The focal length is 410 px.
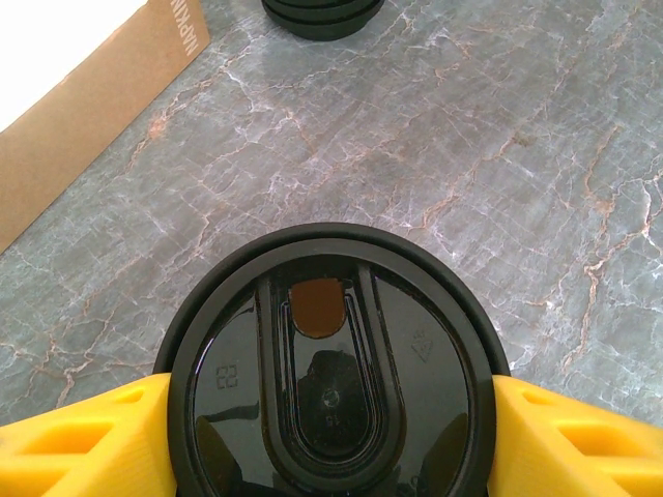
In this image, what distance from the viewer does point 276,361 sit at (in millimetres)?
89

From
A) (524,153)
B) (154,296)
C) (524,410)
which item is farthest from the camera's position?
(524,153)

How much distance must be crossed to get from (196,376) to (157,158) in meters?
0.198

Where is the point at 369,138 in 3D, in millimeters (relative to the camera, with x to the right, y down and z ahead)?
(28, -72, 262)

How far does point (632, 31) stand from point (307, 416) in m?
0.381

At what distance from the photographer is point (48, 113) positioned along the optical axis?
202 mm

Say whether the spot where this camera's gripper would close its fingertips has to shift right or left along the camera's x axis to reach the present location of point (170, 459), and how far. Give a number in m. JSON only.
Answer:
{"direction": "left", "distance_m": 0.034}

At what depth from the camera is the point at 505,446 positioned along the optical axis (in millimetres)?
80

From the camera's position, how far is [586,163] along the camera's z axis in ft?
0.863

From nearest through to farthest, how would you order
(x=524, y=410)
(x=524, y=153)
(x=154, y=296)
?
(x=524, y=410)
(x=154, y=296)
(x=524, y=153)

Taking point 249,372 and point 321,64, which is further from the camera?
point 321,64

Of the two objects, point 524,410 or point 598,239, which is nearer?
point 524,410

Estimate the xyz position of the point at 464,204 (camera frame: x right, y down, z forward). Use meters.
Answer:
(0.084, -0.027, 0.249)

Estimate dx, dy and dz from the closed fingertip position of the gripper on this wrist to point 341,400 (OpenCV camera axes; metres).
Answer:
(0.002, -0.002, -0.005)

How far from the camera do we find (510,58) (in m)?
0.292

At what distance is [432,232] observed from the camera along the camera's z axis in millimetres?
241

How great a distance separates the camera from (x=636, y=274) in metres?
0.237

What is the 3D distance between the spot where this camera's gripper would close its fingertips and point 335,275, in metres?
0.029

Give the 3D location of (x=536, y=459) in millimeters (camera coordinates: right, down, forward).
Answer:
(36, 36, 68)

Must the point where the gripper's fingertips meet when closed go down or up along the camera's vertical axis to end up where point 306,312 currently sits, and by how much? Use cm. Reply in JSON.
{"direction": "up", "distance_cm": 2.0}

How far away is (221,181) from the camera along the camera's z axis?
9.70 inches

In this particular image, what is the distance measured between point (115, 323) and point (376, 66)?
233mm

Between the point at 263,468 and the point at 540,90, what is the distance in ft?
0.992

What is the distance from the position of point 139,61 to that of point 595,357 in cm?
30.6

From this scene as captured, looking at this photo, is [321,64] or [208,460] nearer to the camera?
[208,460]

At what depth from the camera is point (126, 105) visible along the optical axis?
0.246 m

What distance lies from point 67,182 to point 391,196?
0.192 m
